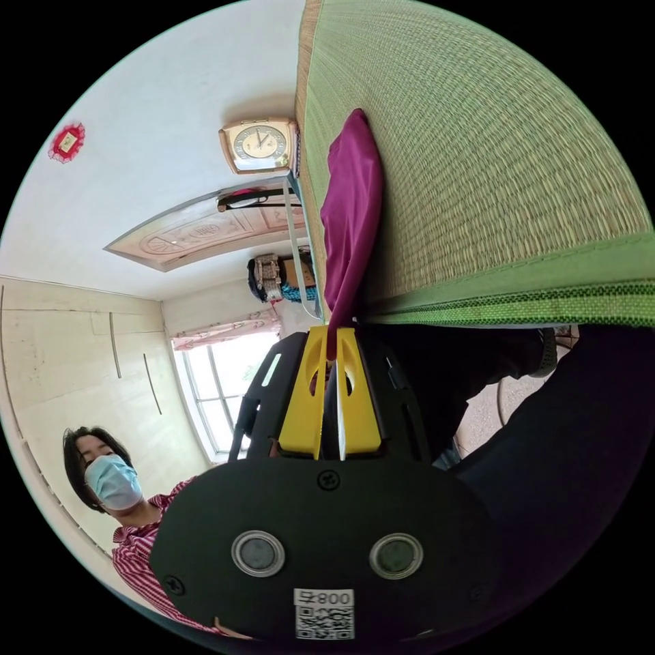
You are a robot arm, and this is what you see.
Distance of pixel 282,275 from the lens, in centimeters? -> Approx. 243.4 centimeters.
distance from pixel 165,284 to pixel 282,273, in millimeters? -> Approx. 1900 millimeters.
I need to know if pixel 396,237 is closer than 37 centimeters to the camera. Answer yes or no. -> Yes.
